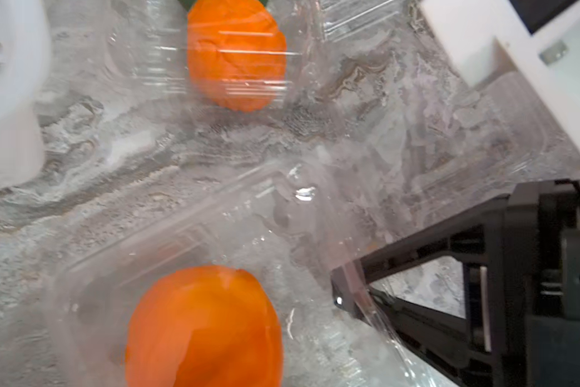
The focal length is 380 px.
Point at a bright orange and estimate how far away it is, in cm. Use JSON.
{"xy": [202, 360], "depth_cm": 15.3}
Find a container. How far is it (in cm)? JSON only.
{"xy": [268, 226], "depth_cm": 25.5}
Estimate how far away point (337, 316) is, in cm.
24.7
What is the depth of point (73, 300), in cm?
21.9
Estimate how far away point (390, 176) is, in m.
0.285
